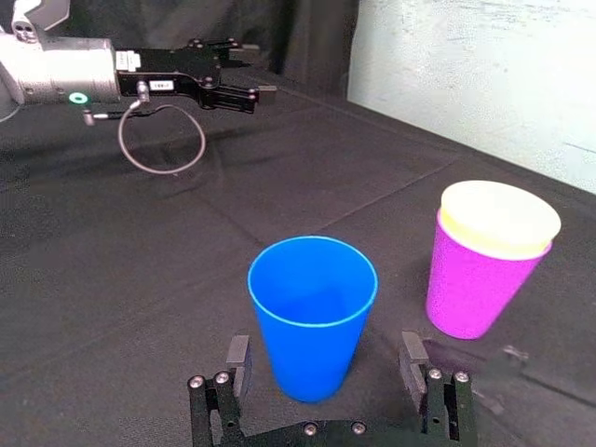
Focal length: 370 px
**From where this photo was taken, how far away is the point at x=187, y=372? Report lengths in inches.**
Its depth is about 9.0 in.

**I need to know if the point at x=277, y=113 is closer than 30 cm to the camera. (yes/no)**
no

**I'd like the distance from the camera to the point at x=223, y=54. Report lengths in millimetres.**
Close to 403 mm.

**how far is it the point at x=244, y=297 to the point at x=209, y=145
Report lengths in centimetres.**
Roughly 28.6 cm in a straight line.

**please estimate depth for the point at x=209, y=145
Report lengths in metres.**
About 0.499 m.

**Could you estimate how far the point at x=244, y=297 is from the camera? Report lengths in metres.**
About 0.281 m from the camera.

